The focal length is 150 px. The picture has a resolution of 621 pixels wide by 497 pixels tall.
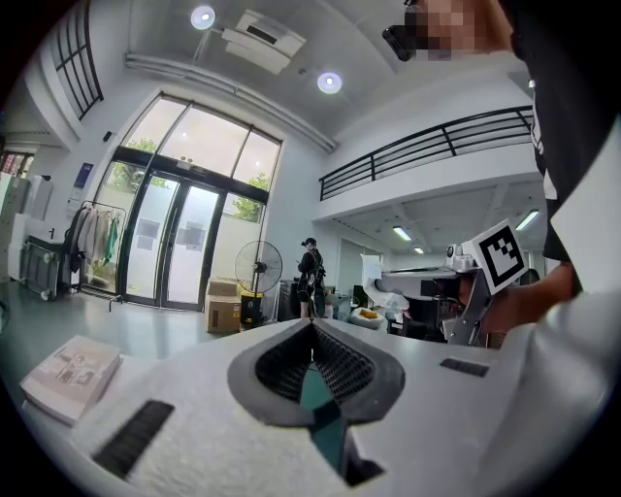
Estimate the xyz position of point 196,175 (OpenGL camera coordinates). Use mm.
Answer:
(-2341, 1470, -2377)

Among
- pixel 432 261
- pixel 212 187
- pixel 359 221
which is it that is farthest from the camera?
pixel 432 261

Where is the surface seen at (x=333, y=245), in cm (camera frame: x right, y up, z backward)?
(69.7, 5.1, -446.4)

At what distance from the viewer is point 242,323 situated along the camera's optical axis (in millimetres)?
2319

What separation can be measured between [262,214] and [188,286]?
224.5cm

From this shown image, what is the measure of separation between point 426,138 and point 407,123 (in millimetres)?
712

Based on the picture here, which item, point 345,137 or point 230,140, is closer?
point 230,140

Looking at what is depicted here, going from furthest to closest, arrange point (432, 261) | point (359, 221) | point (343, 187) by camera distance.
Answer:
point (432, 261)
point (359, 221)
point (343, 187)

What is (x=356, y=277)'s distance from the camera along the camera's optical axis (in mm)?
5261

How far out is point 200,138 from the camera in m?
2.409

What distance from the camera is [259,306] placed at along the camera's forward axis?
249.3 cm

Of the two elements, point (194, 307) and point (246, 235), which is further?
point (246, 235)

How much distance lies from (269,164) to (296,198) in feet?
4.022

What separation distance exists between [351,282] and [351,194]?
10.528 ft

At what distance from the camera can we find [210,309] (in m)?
1.797

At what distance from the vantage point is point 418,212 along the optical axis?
9.794 ft

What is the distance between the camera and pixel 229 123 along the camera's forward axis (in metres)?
2.843

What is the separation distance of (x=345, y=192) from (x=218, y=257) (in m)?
3.103

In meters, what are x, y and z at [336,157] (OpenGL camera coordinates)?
(0.784, 2.737, -4.057)

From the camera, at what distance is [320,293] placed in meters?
2.277

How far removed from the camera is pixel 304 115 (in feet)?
11.974

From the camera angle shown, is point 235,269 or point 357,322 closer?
point 235,269

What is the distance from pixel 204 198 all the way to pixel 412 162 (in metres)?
4.178
